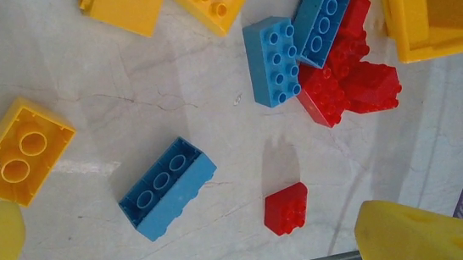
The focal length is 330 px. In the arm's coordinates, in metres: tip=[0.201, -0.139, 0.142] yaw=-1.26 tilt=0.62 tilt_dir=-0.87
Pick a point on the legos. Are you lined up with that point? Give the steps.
Legos: pixel (165, 190)
Going straight down, the gripper lands at: (69, 111)
Gap right in the picture ≈ 0.048 m
Gap up in the picture ≈ -0.054 m
Picture right, in the arm's axes = (cos(yaw), sin(yaw)) = (cos(-1.26), sin(-1.26)) = (0.306, -0.952)
Picture up, in the arm's axes = (-sin(yaw), cos(yaw)) = (0.952, 0.306)
Move = gap right × picture right + gap up × picture up = 0.048 × (0.306, -0.952) + (-0.054) × (0.952, 0.306) = (-0.037, -0.062) m
Goal = tip + move = (0.201, -0.139) + (-0.037, -0.062) = (0.164, -0.201) m
Length of the move = √((-0.037)² + (-0.062)²) = 0.072 m
Lined up (within 0.02 m)? 0.072 ≥ 0.02, so no
